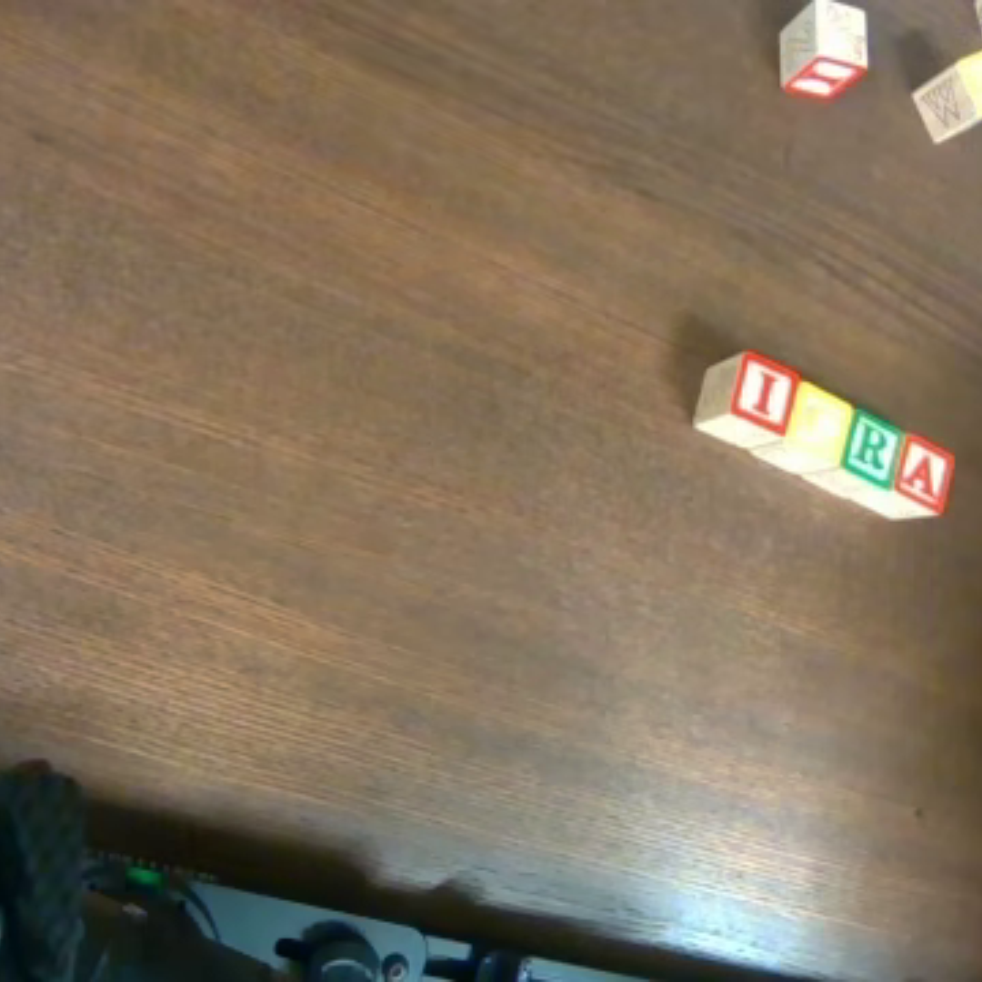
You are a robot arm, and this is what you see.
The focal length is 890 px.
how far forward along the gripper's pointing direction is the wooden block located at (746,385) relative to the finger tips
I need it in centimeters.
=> 29.0 cm.
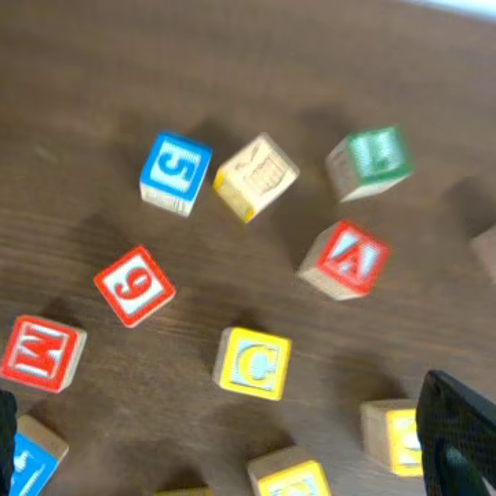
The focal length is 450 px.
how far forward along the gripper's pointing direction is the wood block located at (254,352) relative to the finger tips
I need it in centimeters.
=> 10.7 cm.
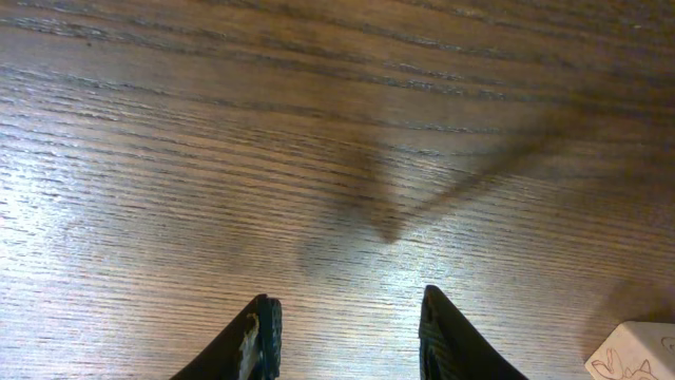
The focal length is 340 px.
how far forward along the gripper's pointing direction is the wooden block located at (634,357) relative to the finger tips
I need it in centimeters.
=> 2.1 cm.
